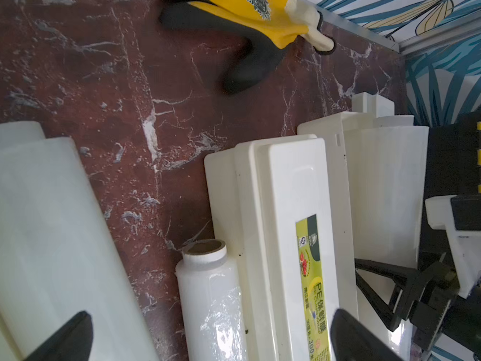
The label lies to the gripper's right.
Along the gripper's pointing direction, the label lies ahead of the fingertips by 10.2 cm.
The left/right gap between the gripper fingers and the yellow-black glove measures 3.3 cm to the right.
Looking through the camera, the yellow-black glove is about 25.3 cm away.
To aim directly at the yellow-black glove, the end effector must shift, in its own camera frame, up.
